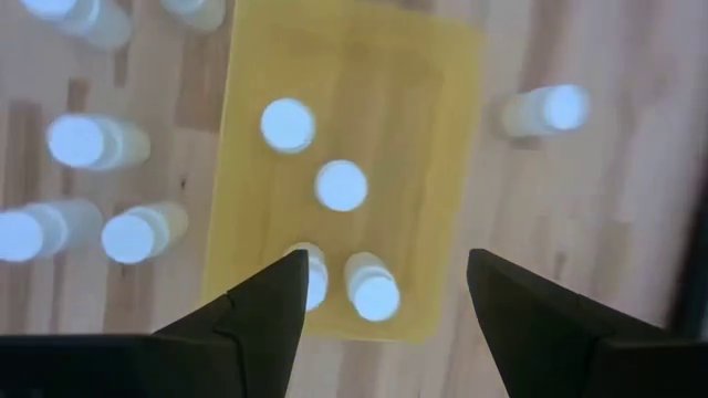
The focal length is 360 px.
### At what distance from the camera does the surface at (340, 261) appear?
Approx. 34.1 cm.

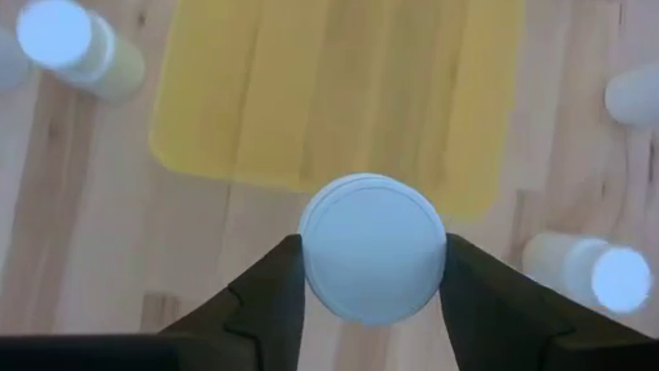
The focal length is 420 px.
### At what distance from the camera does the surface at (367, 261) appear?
Approx. 10.1 cm.

